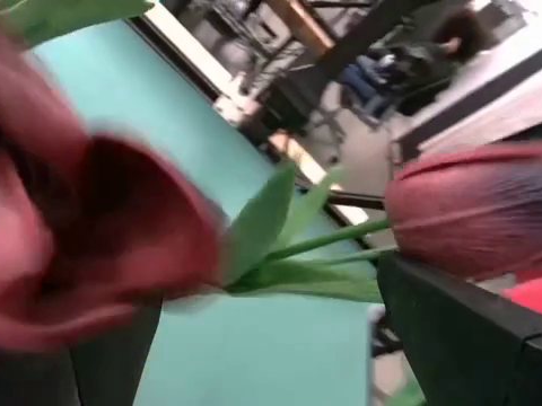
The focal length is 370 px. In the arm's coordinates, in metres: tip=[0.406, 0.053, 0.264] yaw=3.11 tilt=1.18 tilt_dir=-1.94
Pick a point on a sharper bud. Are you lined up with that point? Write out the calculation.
Sharper bud: pixel (495, 209)
Where the gripper would land, going straight down: below the picture
Error right in the picture ≈ 0.025 m
Error up in the picture ≈ 0.002 m
Picture right, in the arm's axes = (cos(yaw), sin(yaw)) = (cos(3.11), sin(3.11)) = (-1.000, 0.032)
Picture up, in the arm's axes = (-sin(yaw), cos(yaw)) = (-0.032, -1.000)
Move = error right × picture right + error up × picture up = 0.025 × (-1.000, 0.032) + 0.002 × (-0.032, -1.000) = (-0.025, -0.001) m
Goal = tip + move = (0.406, 0.053) + (-0.025, -0.001) = (0.381, 0.052) m
Distance to move = √((-0.025)² + (-0.001)²) = 0.025 m
Lined up (within 0.02 m)? 0.025 ≥ 0.02, so no
